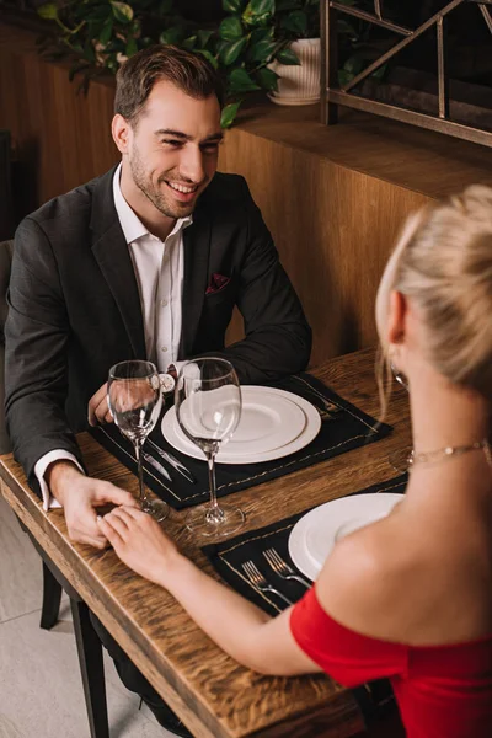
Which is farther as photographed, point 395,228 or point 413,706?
point 395,228

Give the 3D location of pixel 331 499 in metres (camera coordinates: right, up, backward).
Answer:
(0.13, -0.20, -1.47)

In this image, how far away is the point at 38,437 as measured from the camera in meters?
1.61

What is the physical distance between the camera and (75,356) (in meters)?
2.10

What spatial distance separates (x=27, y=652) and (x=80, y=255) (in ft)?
3.35

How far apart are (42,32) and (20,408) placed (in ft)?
10.4

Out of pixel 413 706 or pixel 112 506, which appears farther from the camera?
pixel 112 506

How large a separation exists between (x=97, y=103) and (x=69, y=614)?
195 cm

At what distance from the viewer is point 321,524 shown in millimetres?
1372

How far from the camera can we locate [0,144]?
148 inches

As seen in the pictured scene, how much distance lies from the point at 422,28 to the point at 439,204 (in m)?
1.45

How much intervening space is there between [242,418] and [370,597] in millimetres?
713

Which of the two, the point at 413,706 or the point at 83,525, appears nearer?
the point at 413,706

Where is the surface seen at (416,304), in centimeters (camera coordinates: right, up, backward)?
(18, 7, -102)

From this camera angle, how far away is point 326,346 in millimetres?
2701

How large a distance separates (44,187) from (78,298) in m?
2.53

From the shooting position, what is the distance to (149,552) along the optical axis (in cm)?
131

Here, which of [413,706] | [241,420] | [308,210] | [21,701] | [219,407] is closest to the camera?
[413,706]

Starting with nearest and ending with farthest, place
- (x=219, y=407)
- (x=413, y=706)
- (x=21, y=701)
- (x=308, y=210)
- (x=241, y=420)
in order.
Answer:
(x=413, y=706) < (x=219, y=407) < (x=241, y=420) < (x=21, y=701) < (x=308, y=210)

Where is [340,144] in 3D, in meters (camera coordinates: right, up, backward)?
(0.26, 0.62, -2.60)

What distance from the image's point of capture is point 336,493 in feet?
4.87

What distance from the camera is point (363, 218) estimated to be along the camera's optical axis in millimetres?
2395

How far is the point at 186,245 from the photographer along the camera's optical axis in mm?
2174
